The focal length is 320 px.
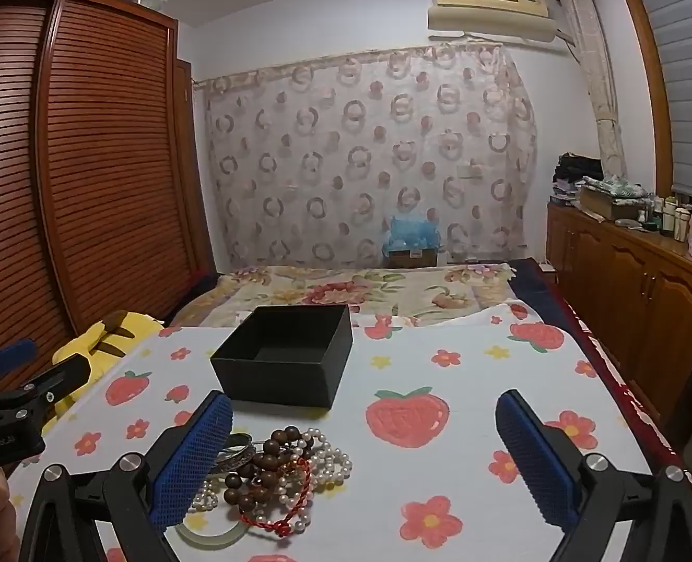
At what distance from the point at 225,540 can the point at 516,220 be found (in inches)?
89.35

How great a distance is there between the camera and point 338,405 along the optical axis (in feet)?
1.02

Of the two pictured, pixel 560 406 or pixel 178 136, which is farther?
pixel 178 136

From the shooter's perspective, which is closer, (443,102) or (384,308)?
(384,308)

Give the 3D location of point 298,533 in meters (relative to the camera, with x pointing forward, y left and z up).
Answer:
(0.178, 0.037, -0.181)

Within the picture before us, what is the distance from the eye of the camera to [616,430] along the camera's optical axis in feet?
0.64

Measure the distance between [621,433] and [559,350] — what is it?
0.15 metres

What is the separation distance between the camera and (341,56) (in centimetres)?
180.9

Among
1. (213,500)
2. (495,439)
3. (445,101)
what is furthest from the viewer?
(445,101)

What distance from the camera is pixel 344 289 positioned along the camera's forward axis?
1.37 m

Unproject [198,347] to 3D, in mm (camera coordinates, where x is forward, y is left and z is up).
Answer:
(458, 231, -99)

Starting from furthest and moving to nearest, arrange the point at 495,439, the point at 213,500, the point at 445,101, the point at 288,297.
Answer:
the point at 445,101, the point at 288,297, the point at 495,439, the point at 213,500

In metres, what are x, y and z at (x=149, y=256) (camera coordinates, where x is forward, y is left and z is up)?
(1.110, 0.786, 0.109)

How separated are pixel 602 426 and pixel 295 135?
225.5cm

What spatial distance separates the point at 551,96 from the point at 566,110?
14.2cm

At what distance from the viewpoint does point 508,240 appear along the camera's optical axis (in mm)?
2011

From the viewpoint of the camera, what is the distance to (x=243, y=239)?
7.823 ft

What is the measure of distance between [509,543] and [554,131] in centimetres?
239.4

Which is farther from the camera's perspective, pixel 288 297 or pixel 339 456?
pixel 288 297

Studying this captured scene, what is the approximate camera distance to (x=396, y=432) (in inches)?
10.47

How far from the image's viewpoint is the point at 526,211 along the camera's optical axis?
1.97m

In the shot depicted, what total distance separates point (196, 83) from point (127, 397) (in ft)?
8.31

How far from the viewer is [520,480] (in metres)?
0.19
